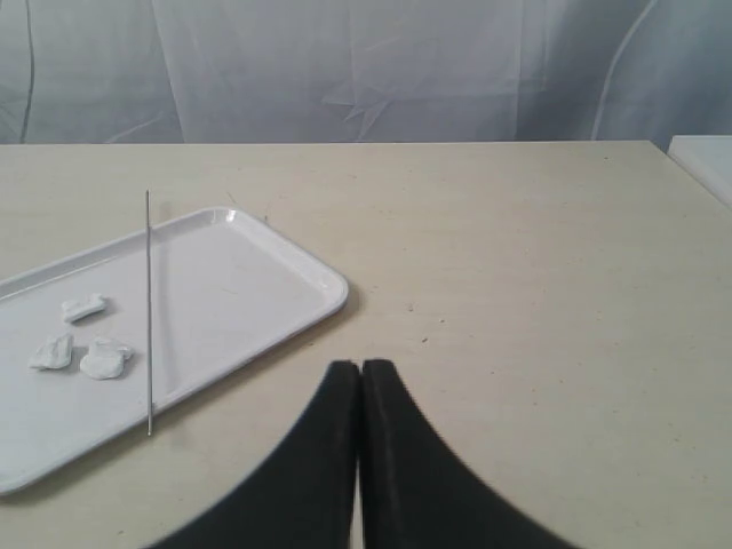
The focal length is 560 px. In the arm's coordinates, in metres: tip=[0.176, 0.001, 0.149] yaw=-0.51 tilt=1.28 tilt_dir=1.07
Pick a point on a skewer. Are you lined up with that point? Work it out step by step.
Skewer: pixel (149, 309)
Spot straight below the gripper: below the picture
Gap right in the picture: about -0.157 m
Gap up in the picture: about 0.226 m
Picture right, in the arm's axes = (cos(yaw), sin(yaw)) = (cos(-0.51), sin(-0.51)) = (0.873, -0.488)
Picture up, in the arm's axes = (-sin(yaw), cos(yaw)) = (0.488, 0.873)
Move = gap right * picture right + gap up * picture up = -0.157 * (0.873, -0.488) + 0.226 * (0.488, 0.873) = (-0.027, 0.274) m
Goal = tip + move = (0.176, 0.001) + (-0.027, 0.274) = (0.149, 0.275) m
Distance to move = sqrt((-0.027)^2 + 0.274^2) = 0.275 m
Lined up (within 0.02 m)? 0.275 >= 0.02, so no
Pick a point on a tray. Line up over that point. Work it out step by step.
Tray: pixel (262, 275)
Spot straight below the gripper: below the picture
Gap right in the picture: about -0.083 m
Gap up in the picture: about 0.269 m
Picture right, in the arm's axes = (cos(yaw), sin(yaw)) = (cos(-0.51), sin(-0.51)) = (0.873, -0.488)
Picture up, in the arm's axes = (-sin(yaw), cos(yaw)) = (0.488, 0.873)
Move = gap right * picture right + gap up * picture up = -0.083 * (0.873, -0.488) + 0.269 * (0.488, 0.873) = (0.059, 0.275) m
Goal = tip + move = (0.176, 0.001) + (0.059, 0.275) = (0.235, 0.276) m
Distance to move = sqrt(0.059^2 + 0.275^2) = 0.281 m
Lined up to begin with (within 0.02 m)? 0.281 >= 0.02, so no
